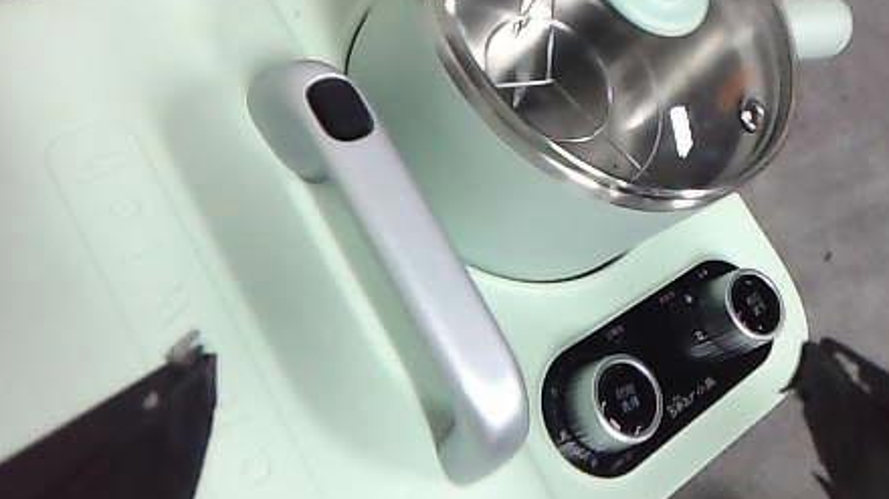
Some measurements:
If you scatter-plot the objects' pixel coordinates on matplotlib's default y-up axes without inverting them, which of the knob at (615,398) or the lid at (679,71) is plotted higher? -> The knob
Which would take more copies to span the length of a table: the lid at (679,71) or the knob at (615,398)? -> The knob
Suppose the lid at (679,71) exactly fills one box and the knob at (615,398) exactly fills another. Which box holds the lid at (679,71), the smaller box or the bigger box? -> The bigger box
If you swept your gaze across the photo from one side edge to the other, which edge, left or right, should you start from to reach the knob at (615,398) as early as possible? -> Right
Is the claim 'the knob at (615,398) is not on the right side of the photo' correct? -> No
